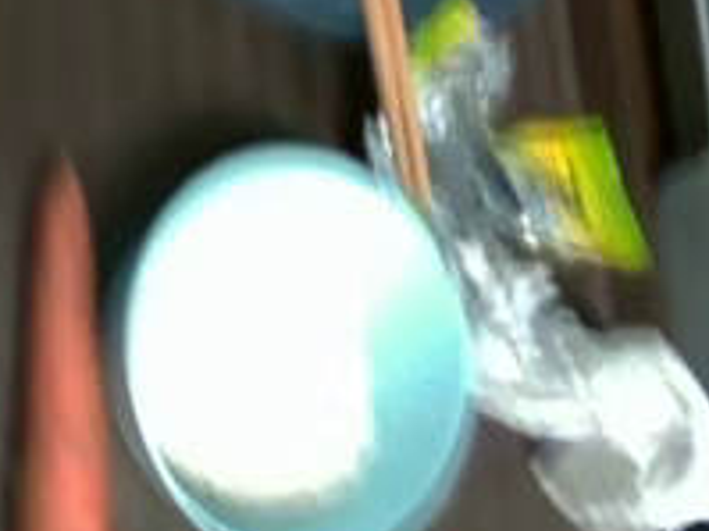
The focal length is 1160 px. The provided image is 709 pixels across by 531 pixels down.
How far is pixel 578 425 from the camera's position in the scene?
40.9cm

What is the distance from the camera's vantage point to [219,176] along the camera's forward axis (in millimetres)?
362

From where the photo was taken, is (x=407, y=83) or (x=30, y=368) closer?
(x=30, y=368)

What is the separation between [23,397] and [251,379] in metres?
0.07

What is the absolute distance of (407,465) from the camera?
372mm

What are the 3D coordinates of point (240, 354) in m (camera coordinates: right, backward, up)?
(-0.038, -0.374, -0.028)

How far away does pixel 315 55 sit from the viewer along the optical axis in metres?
0.42

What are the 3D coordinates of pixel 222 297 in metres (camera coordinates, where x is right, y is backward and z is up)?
(-0.044, -0.378, -0.010)

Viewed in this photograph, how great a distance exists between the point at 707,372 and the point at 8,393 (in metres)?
0.29

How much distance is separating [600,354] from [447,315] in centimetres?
5.8

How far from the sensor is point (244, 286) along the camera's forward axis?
1.257 ft

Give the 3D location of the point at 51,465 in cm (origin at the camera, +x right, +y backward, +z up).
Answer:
(-8.8, -33.1, -5.8)

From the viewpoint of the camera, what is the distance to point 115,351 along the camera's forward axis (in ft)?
1.17

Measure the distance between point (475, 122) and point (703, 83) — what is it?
0.386 ft

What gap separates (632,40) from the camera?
517 millimetres

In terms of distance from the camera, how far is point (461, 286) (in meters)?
0.39

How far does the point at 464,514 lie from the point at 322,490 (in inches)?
3.28

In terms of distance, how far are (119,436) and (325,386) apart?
0.07m

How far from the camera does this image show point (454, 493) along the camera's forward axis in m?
0.44
